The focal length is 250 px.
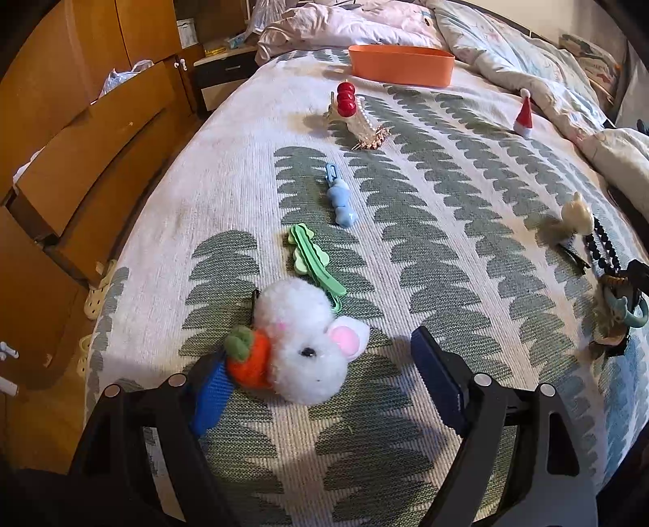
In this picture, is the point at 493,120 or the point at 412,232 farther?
the point at 493,120

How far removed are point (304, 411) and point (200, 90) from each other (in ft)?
5.58

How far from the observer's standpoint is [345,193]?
166 millimetres

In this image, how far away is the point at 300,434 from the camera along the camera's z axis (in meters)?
0.09

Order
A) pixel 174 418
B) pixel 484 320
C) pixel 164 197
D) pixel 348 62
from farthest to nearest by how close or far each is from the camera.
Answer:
1. pixel 348 62
2. pixel 164 197
3. pixel 484 320
4. pixel 174 418

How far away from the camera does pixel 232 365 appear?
0.09 metres

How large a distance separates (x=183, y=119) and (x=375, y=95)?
1.38 metres

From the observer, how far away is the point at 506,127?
252mm

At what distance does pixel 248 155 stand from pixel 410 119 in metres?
0.21

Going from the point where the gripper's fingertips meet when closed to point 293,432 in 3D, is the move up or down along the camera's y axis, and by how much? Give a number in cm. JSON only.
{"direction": "down", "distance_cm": 3.7}

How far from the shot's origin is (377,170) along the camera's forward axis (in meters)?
0.20

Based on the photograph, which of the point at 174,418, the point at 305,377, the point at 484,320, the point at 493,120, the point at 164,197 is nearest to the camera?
the point at 174,418

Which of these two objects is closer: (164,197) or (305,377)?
(305,377)

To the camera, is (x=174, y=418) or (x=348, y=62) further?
(x=348, y=62)

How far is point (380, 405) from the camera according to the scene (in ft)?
0.32

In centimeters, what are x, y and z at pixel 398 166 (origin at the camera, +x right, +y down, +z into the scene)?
(6.4, -8.7, 20.4)

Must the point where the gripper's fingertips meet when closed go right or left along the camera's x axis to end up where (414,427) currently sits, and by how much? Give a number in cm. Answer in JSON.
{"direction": "right", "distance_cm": 3.9}

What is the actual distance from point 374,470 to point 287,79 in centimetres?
52.8

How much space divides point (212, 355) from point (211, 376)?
0.044 feet

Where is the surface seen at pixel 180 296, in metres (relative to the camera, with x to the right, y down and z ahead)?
(-0.087, 0.019, 0.131)

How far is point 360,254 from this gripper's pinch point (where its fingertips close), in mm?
49

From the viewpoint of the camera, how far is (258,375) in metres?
0.08

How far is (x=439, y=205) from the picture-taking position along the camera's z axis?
172 mm

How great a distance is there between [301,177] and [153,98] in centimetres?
99.4

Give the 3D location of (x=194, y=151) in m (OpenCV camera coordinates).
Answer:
(-0.158, -0.136, 0.249)

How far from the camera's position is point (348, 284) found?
0.14 meters

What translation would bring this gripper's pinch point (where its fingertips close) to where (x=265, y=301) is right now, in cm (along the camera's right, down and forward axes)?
(-2.5, -1.9, -2.9)
